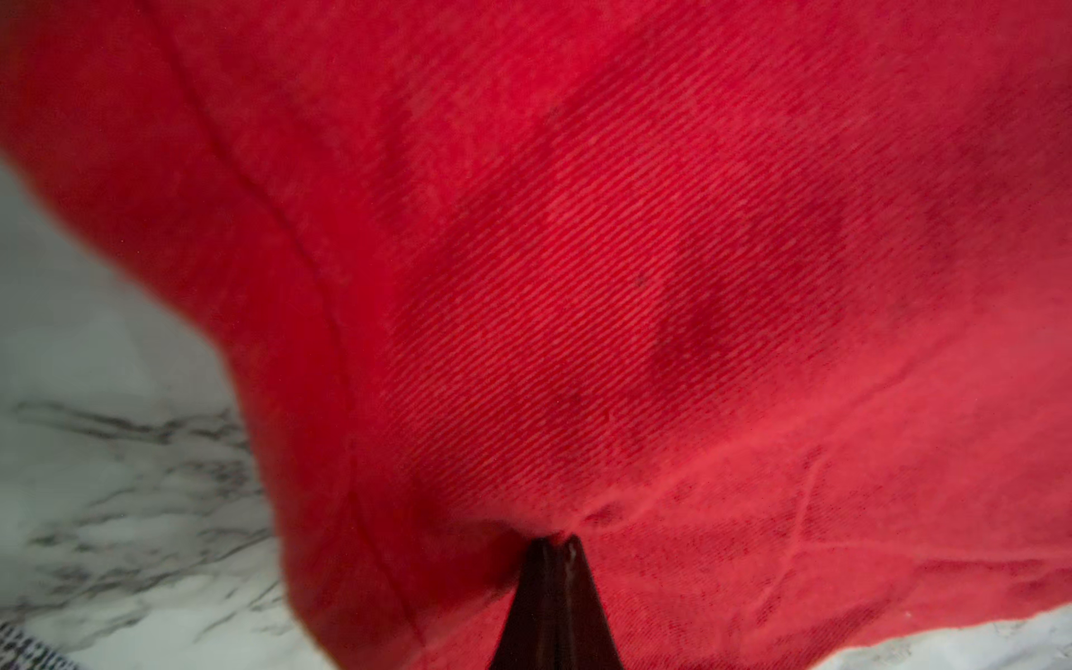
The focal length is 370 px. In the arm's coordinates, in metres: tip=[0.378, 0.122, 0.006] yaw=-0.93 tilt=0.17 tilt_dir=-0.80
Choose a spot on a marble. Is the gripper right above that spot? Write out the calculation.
Marble: pixel (139, 548)
Where the gripper would land: (547, 551)
Gap right in the picture ≈ -0.082 m
Gap up in the picture ≈ 0.020 m
Picture right, in the arm's axes = (cos(yaw), sin(yaw)) = (cos(-0.93), sin(-0.93)) = (0.598, -0.802)
Picture up, in the arm's axes = (-sin(yaw), cos(yaw)) = (0.802, 0.598)
Move = gap right × picture right + gap up × picture up = -0.082 × (0.598, -0.802) + 0.020 × (0.802, 0.598) = (-0.033, 0.078) m
Target = tip + move = (0.378, 0.122) + (-0.033, 0.078) = (0.345, 0.200) m
Length of the move = √((-0.033)² + 0.078²) = 0.085 m
Lined up (within 0.02 m)? 0.085 ≥ 0.02, so no
